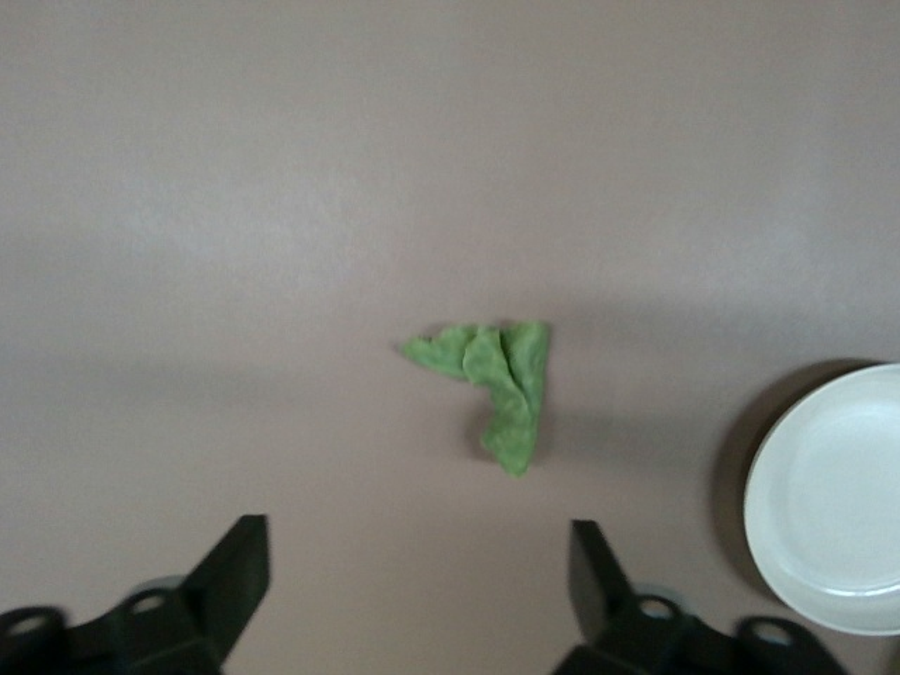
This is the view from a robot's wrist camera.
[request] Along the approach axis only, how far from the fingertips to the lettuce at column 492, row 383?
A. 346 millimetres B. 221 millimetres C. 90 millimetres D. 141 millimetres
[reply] B.
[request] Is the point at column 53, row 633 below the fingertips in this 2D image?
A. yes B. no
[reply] A.
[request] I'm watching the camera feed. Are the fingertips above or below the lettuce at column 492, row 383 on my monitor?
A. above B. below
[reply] B.
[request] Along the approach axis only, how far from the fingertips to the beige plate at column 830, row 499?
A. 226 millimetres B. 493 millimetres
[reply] A.
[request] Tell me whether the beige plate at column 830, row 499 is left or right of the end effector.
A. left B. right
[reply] B.
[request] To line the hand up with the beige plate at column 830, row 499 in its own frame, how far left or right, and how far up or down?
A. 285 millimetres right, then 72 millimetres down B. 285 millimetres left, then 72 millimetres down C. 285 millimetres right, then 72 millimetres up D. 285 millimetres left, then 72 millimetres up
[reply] A.
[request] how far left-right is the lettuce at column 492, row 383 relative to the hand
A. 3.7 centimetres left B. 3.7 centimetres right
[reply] B.
